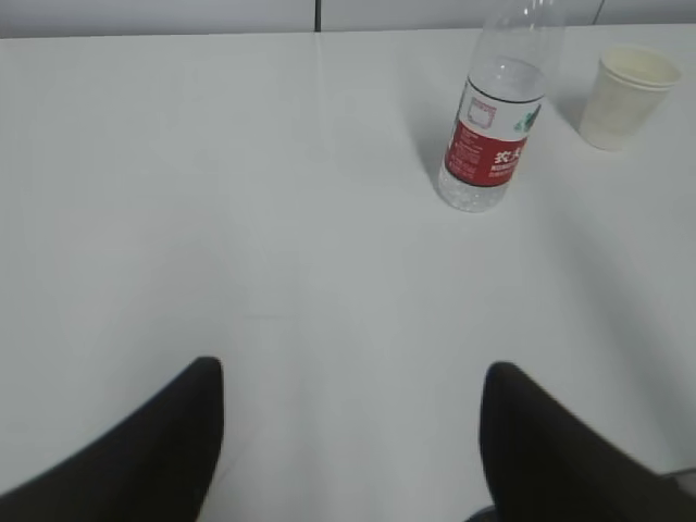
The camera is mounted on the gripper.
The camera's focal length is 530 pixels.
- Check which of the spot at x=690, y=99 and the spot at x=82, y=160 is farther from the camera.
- the spot at x=690, y=99
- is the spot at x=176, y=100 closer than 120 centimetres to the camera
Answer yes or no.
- yes
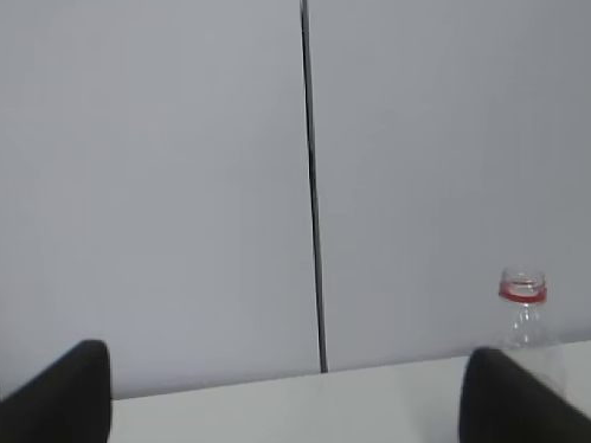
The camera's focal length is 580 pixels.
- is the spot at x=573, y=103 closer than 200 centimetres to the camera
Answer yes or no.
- yes
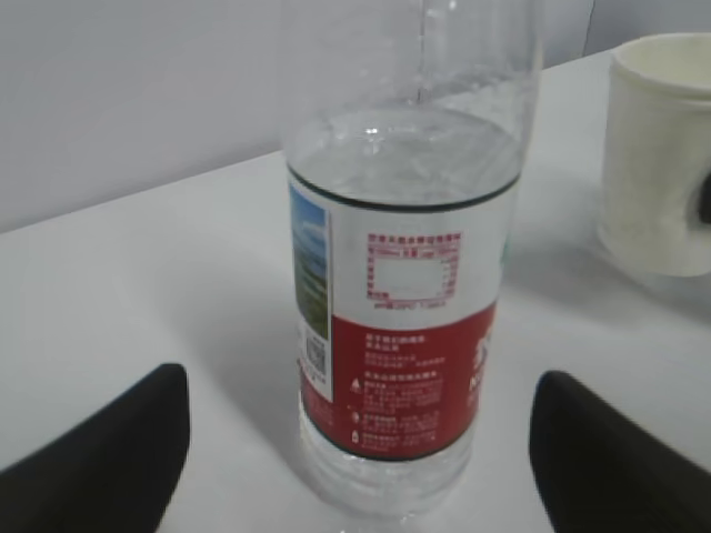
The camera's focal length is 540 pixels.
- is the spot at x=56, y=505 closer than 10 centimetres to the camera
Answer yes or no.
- yes
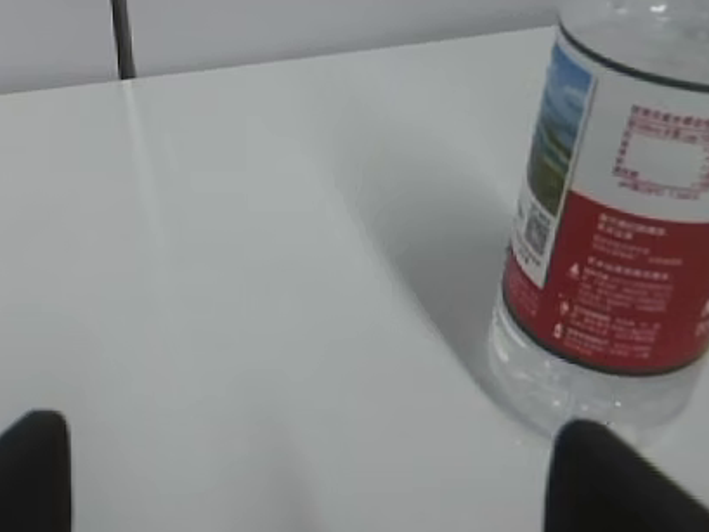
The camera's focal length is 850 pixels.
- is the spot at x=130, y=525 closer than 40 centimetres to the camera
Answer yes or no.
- yes
